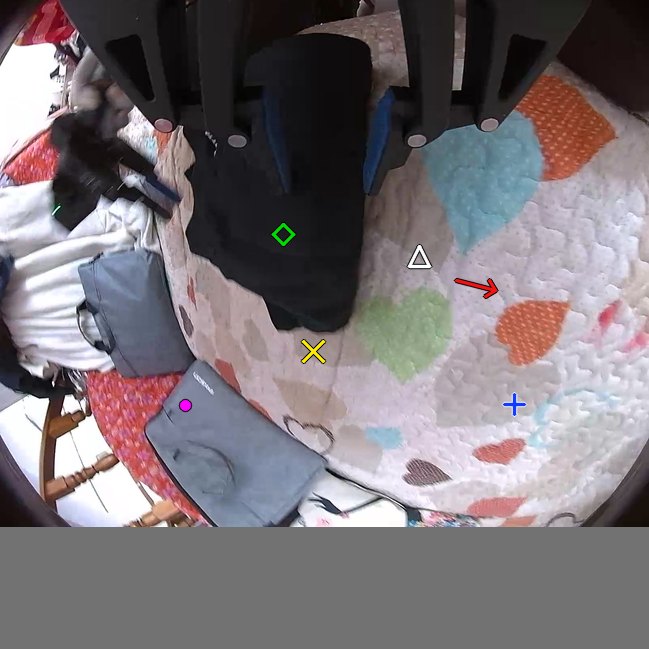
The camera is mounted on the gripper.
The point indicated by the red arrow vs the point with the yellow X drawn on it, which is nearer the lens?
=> the point indicated by the red arrow
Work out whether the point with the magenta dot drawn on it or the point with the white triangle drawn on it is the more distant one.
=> the point with the magenta dot drawn on it
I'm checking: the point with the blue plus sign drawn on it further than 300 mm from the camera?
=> nope
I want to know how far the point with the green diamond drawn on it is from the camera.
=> 156 mm
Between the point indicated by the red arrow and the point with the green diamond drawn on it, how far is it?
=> 144 mm
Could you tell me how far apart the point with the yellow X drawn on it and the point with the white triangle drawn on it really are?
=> 160 mm
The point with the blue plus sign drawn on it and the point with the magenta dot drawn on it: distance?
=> 606 mm
